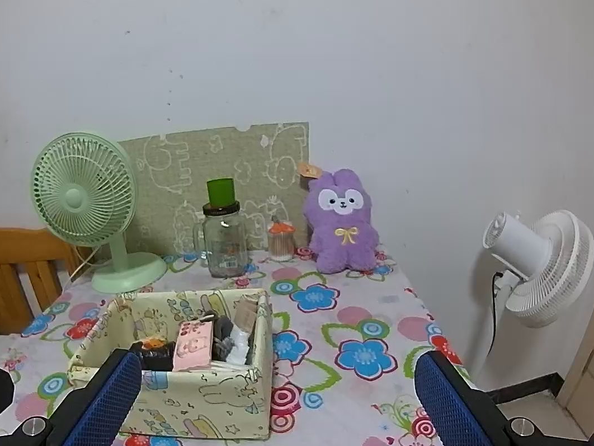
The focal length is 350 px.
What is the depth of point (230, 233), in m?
0.646
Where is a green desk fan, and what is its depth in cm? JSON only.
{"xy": [87, 209], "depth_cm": 53.0}
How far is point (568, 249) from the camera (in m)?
0.530
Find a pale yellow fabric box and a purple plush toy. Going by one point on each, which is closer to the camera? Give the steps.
Pale yellow fabric box: pixel (191, 397), depth ≈ 28.8 cm
Purple plush toy: pixel (342, 223), depth ≈ 64.9 cm
Compare the depths: 28.8 < 64.9
Closer to the camera: pale yellow fabric box
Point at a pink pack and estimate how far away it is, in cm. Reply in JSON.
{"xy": [193, 346], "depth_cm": 33.7}
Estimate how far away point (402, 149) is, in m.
0.713
